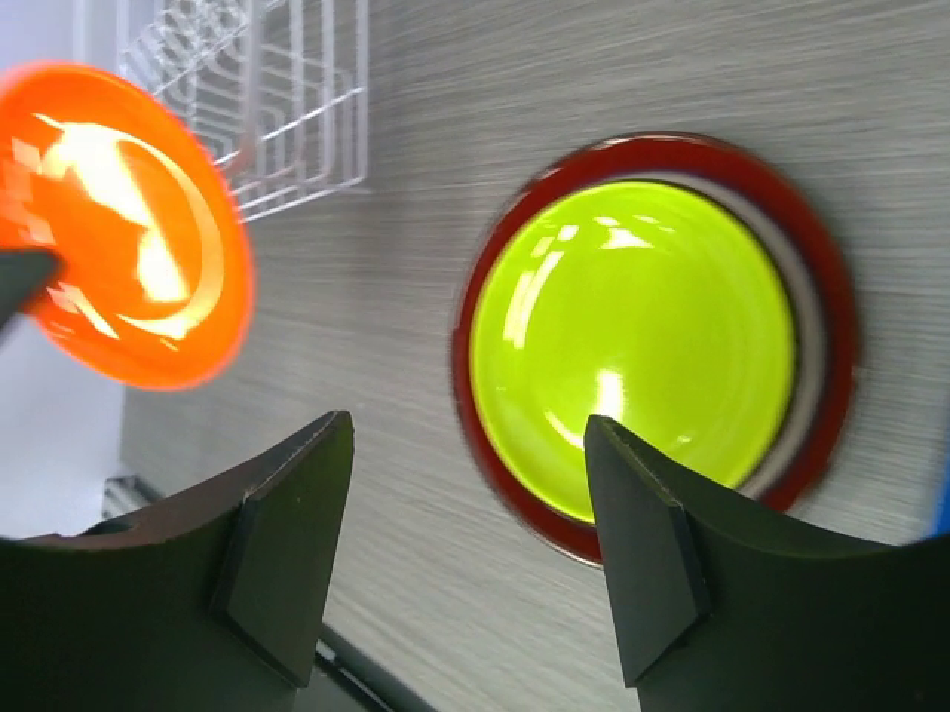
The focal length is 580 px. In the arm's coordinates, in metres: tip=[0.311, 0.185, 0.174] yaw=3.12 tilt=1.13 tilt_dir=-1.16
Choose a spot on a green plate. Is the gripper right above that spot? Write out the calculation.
Green plate: at (634, 307)
Going straight down, the gripper lands at: (676, 420)
Gap right in the image ≈ -0.018 m
Gap up in the image ≈ 0.051 m
Image right, in the arm's axes = (cos(yaw), sin(yaw)) = (cos(3.12), sin(3.12)) = (-1.000, 0.022)
Image up, in the arm's axes = (-sin(yaw), cos(yaw)) = (-0.022, -1.000)
Move = gap right × image right + gap up × image up = -0.018 × (-1.000, 0.022) + 0.051 × (-0.022, -1.000) = (0.017, -0.051) m
New position = tip + move = (0.311, 0.185) + (0.017, -0.051) = (0.328, 0.134) m
Length of the move = √(0.017² + (-0.051)²) = 0.054 m
Lined up (within 0.02 m)? 0.054 ≥ 0.02, so no
